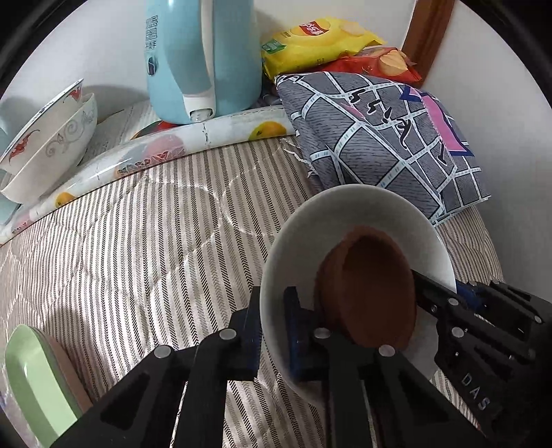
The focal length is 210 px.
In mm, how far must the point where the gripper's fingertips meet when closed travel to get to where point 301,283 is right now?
25

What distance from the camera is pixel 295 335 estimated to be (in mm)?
77

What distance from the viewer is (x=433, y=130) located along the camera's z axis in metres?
0.174

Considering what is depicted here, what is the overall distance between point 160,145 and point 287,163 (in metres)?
0.126

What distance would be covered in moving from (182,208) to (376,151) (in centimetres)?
16.0

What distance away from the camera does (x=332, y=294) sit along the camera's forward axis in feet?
0.289

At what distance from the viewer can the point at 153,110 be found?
234 mm

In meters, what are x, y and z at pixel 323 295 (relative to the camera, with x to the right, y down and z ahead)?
(0.023, 0.026, 0.093)

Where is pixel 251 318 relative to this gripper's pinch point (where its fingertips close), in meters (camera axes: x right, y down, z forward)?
(-0.009, -0.001, -0.045)

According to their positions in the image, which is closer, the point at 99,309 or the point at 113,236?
the point at 99,309

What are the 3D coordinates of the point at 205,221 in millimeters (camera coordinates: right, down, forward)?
(-54, -15, 166)

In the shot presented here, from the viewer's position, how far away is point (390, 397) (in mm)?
43

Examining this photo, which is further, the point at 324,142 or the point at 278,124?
the point at 278,124

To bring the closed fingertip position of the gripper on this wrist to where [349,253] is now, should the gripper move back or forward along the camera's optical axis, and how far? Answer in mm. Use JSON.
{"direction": "back", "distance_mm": 27}

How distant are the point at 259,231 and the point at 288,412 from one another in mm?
140

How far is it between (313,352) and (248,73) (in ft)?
0.834

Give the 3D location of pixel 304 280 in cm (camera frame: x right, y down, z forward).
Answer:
(1.7, 2.3, 11.6)

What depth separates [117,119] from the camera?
0.228m

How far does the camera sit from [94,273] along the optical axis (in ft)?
0.455

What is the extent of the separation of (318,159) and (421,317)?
14.6cm

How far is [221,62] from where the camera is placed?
0.148m

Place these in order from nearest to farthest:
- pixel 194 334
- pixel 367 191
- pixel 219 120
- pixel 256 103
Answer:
pixel 367 191 → pixel 194 334 → pixel 219 120 → pixel 256 103

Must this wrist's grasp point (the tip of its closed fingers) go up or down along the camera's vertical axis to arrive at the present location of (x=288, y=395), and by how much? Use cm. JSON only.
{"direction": "down", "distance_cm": 7.3}

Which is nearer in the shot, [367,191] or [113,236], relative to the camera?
[367,191]

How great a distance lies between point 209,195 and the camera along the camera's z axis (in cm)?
17.6

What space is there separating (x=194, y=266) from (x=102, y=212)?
123mm

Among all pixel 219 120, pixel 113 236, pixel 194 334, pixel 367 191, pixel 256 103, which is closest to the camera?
pixel 367 191
